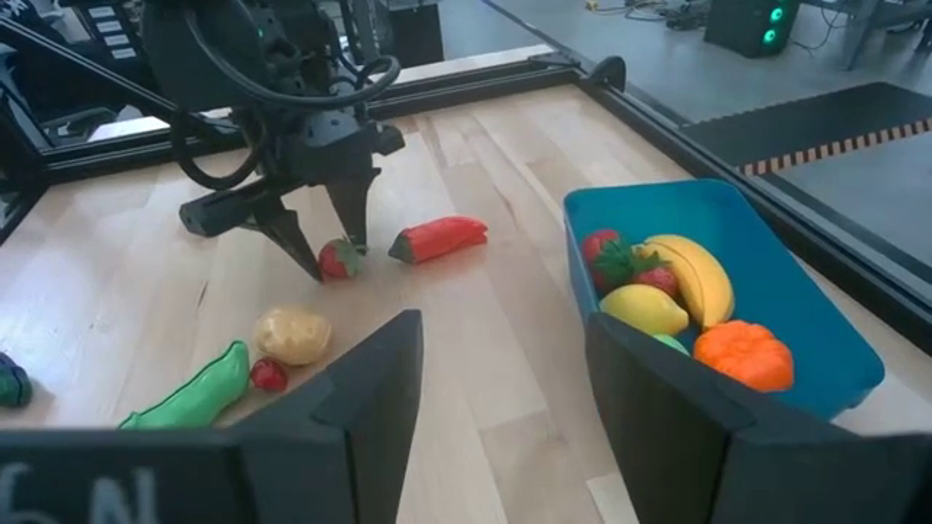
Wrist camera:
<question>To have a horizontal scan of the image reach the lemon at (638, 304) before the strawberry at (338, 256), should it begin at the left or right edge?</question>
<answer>right</answer>
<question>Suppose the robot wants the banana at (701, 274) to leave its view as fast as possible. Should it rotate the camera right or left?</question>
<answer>left</answer>
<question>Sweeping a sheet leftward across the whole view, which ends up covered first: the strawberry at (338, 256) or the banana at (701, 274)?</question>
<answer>the banana</answer>
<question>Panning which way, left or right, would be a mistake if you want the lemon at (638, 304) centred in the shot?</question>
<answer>left</answer>
